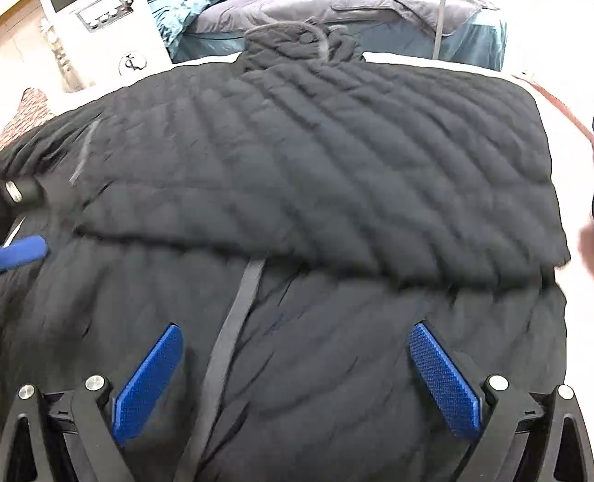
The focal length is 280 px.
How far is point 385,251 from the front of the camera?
0.127m

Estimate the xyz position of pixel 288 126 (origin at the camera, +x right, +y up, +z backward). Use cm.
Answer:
(-0.5, 6.7, -15.6)

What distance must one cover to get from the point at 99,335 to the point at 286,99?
18.8 centimetres

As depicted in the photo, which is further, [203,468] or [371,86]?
[371,86]

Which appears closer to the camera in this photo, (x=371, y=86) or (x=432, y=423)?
(x=432, y=423)

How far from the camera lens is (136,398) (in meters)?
0.067

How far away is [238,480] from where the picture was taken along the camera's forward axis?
0.286ft

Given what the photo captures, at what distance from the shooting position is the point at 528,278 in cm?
10.7

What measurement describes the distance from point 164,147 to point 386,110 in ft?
0.489

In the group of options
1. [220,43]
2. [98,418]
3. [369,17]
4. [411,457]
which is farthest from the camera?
[220,43]

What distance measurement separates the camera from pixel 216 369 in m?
0.118

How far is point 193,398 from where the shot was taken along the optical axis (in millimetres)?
112

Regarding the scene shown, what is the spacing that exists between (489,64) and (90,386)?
3.114 feet

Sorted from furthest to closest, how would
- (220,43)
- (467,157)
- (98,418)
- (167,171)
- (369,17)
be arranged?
(220,43) > (369,17) > (167,171) > (467,157) > (98,418)

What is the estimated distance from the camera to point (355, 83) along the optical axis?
0.552ft

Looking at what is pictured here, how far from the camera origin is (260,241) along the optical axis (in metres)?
0.143

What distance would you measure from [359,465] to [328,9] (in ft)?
3.061

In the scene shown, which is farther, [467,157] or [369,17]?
[369,17]

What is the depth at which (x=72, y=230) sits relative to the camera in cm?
16.7

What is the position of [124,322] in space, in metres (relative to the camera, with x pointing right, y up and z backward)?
(-0.097, -0.045, -0.132)

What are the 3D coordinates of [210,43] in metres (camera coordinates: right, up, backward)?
(-0.401, 0.932, -1.045)

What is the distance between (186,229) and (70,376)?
114 millimetres

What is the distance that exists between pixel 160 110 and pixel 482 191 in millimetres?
240
